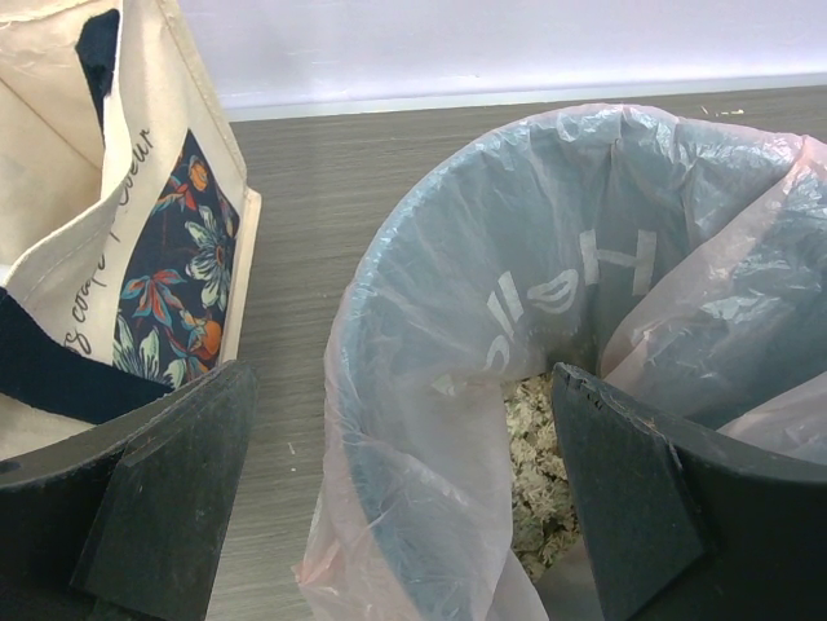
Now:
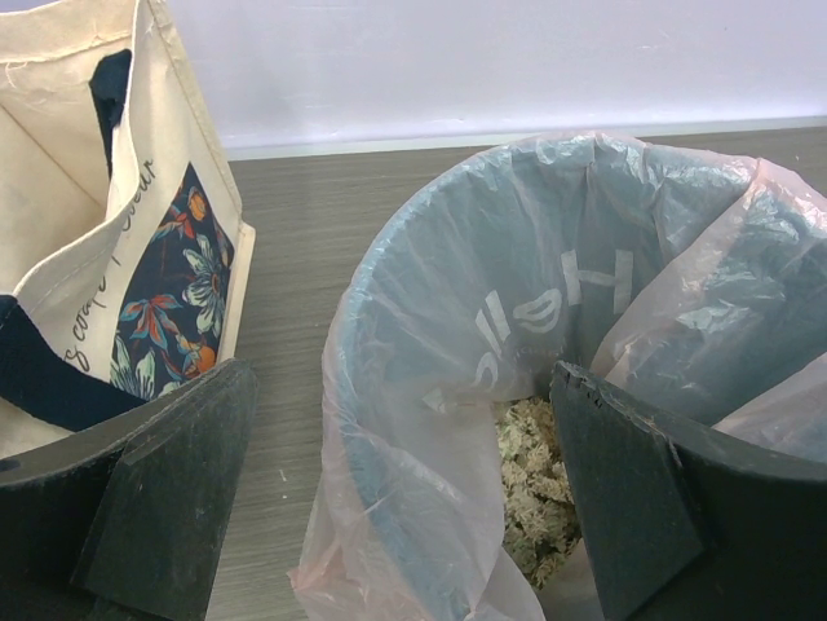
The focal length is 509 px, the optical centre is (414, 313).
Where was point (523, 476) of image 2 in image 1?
[533, 454]
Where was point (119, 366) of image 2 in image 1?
[122, 347]
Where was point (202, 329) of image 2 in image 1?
[207, 303]
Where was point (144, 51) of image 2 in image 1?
[134, 9]
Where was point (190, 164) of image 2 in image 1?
[189, 131]
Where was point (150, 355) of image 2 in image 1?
[154, 333]
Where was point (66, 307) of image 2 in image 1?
[63, 290]
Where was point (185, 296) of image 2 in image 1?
[188, 271]
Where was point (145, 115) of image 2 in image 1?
[139, 80]
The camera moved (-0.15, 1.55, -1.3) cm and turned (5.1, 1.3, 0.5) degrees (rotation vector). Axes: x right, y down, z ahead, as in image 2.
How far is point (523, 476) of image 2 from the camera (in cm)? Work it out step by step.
Match in image 1: (533, 454)
Lens distortion: small
Without the rotation = (533, 454) rotated by (-5.1, -1.3, -0.5) degrees = (526, 502)
Parallax in y = 502 - 476 = 26 px
Pixels from centre = 502 - 313 = 189 px
Depth = (focal length * move down - pixels from centre * move ahead) / parallax = (509 * 1.55 - 189 * (-1.3)) / 26 = (788.95 - (-245.7)) / 26 = 1034.65 / 26 = 39.8 cm
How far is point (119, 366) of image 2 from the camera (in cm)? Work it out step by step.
Match in image 1: (122, 347)
Lens distortion: small
Without the rotation = (122, 347) rotated by (-5.1, -1.3, -0.5) degrees = (104, 396)
Parallax in y = 396 - 366 = 30 px
Pixels from centre = 396 - 313 = 83 px
Depth = (focal length * move down - pixels from centre * move ahead) / parallax = (509 * 1.55 - 83 * (-1.3)) / 30 = (788.95 - (-107.9)) / 30 = 896.85 / 30 = 29.9 cm
